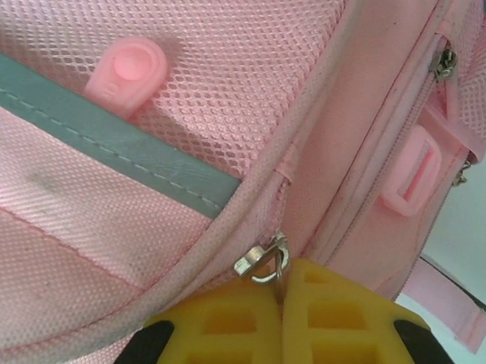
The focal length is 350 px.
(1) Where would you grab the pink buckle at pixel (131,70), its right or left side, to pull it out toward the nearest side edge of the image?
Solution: left
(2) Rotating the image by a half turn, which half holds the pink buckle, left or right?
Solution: right
